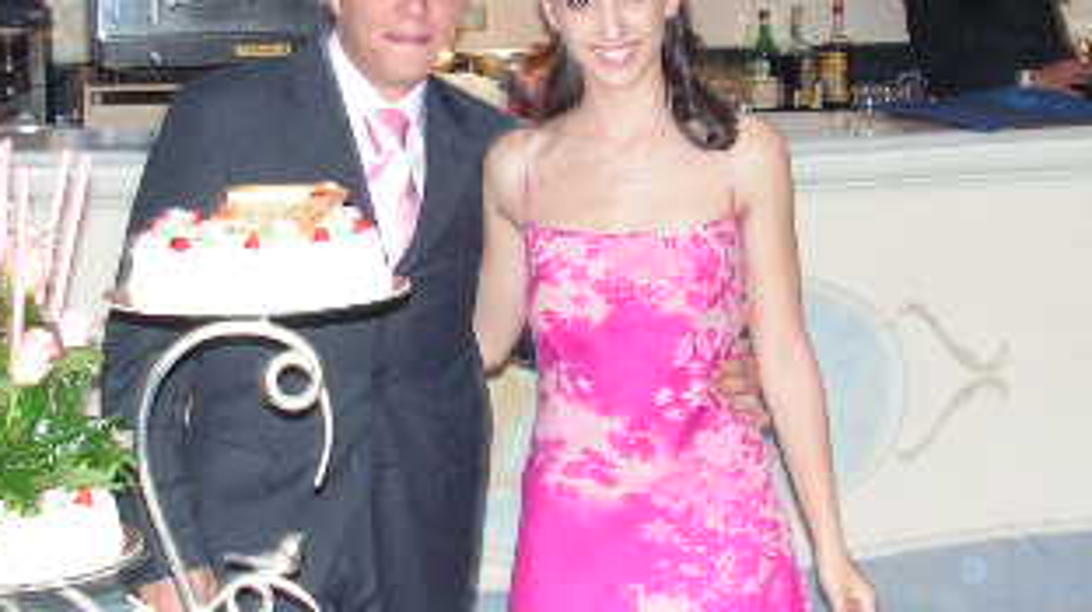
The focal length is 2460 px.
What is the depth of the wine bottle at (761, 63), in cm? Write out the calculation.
Edges: (764, 4), (764, 111)
Actual size ≈ 29.1 cm
Size in pixels = 111 - 4 = 107 px
Depth = focal length · actual size / size in pixels = 2460 · 29.1 / 107 = 669.0 cm
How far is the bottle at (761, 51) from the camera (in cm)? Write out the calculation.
Edges: (763, 4), (763, 111)
Actual size ≈ 29.1 cm
Size in pixels = 111 - 4 = 107 px
Depth = focal length · actual size / size in pixels = 2460 · 29.1 / 107 = 669.0 cm
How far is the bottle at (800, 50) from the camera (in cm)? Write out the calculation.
Edges: (794, 2), (802, 109)
Actual size ≈ 29.3 cm
Size in pixels = √((802 - 794)² + (109 - 2)²) = 107 px
Depth = focal length · actual size / size in pixels = 2460 · 29.3 / 107 = 673.6 cm
